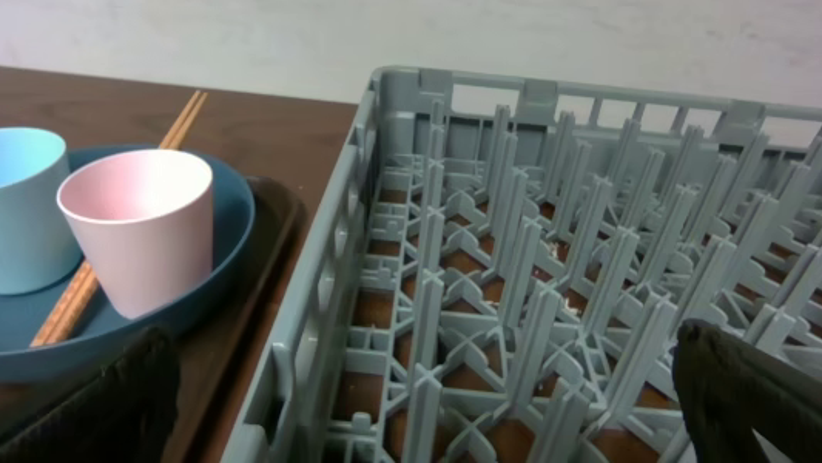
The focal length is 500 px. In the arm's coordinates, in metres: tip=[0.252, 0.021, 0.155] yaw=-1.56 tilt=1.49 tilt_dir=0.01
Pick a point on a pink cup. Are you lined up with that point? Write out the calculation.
Pink cup: pixel (136, 199)
Going straight down, the gripper lands: below the picture
Gap right in the picture ~ -0.168 m
Gap up in the picture ~ 0.195 m
Picture right, in the arm's axes = (cos(yaw), sin(yaw)) = (cos(-1.56), sin(-1.56)) = (0.011, -1.000)
Picture up, in the arm's axes = (-sin(yaw), cos(yaw)) = (1.000, 0.011)
Move = gap right * picture right + gap up * picture up = -0.168 * (0.011, -1.000) + 0.195 * (1.000, 0.011) = (0.193, 0.170) m
New position = tip + move = (0.252, 0.021) + (0.193, 0.170) = (0.445, 0.191) m
Distance to move = sqrt(0.193**2 + 0.170**2) = 0.257 m
Lined up (within 0.02 m)? 0.257 >= 0.02, so no
